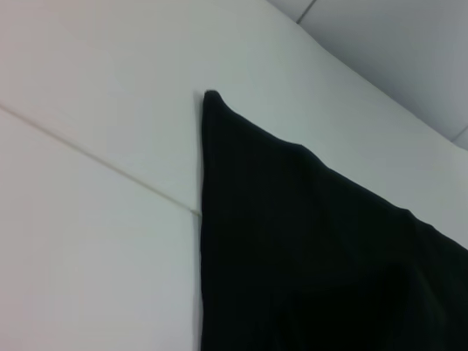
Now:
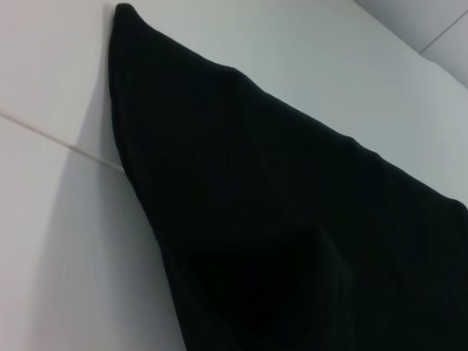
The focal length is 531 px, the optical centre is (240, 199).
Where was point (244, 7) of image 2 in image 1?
[299, 98]
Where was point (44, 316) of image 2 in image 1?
[181, 341]
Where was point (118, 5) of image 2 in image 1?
[206, 92]
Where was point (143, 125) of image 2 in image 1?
[236, 188]
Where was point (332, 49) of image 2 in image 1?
[376, 134]
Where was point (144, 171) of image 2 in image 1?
[242, 226]
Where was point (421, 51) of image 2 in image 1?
[452, 140]
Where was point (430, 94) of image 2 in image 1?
[467, 177]
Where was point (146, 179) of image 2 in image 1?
[244, 232]
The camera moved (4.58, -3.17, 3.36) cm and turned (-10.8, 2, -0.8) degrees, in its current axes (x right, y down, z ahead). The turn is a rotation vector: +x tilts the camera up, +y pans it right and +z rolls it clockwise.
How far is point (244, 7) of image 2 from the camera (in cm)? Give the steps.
In image 1: (299, 98)
Lens distortion: small
Without the rotation = (299, 98) rotated by (10.8, -2, 0.8) degrees = (285, -10)
Shift in x = 285 - 244 = 41 px
Pixels from centre = 285 - 240 = 45 px
Depth = (focal length * move right - pixels from centre * move ahead) / shift = (531 * 4.58 - 45 * 3.36) / 41 = (2431.98 - 151.2) / 41 = 2280.78 / 41 = 55.6 cm
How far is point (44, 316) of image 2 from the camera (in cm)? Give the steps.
In image 1: (181, 341)
Lens distortion: small
Without the rotation = (181, 341) rotated by (10.8, -2, 0.8) degrees = (163, 237)
Shift in x = 163 - 44 = 119 px
Pixels from centre = 163 - 240 = -77 px
Depth = (focal length * move right - pixels from centre * move ahead) / shift = (531 * 4.58 - (-77) * 3.36) / 119 = (2431.98 - (-258.72)) / 119 = 2690.7 / 119 = 22.6 cm
